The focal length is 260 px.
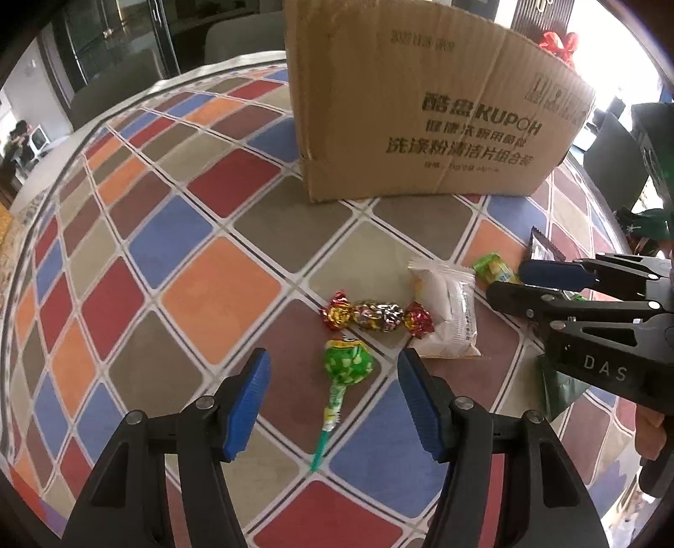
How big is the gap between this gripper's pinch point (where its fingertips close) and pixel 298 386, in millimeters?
29

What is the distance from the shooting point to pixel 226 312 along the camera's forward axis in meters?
0.152

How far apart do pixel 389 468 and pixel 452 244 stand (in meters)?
0.155

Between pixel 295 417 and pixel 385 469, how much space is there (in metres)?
0.059

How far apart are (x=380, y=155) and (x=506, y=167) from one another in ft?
0.365

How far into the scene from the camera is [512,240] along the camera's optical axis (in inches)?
7.06

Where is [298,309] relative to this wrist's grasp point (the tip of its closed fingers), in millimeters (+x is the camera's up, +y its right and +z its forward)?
(21, -21, 23)

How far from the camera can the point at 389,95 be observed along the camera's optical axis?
104mm

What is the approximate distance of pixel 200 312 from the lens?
151mm

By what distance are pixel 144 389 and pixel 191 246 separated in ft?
0.357

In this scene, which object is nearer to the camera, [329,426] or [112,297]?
[329,426]

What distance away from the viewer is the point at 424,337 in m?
0.124

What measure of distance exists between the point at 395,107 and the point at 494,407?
0.186 meters

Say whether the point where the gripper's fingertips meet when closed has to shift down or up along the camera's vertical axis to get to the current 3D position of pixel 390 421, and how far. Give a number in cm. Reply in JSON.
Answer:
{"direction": "down", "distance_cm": 4.0}

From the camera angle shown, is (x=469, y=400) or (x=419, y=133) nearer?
(x=469, y=400)

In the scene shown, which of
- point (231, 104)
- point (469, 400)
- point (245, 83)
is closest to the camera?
point (469, 400)

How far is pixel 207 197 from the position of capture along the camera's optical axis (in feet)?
0.625

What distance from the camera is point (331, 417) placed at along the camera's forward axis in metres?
0.121

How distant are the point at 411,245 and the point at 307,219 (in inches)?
2.98

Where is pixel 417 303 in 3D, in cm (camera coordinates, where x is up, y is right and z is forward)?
(-0.9, 4.6, 13.6)

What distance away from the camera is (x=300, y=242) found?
0.566 ft

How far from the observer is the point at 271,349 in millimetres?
144

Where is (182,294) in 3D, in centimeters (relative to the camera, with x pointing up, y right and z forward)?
(-0.6, -10.3, 15.6)

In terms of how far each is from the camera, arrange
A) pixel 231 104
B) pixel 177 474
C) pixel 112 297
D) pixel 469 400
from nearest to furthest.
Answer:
pixel 469 400, pixel 177 474, pixel 112 297, pixel 231 104

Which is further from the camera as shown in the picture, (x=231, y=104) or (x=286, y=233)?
(x=231, y=104)

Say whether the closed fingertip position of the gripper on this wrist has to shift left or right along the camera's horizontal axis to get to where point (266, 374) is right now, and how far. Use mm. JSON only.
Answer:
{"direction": "left", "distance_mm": 30}

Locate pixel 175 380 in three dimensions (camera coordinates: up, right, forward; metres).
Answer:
(-0.059, -0.099, 0.133)
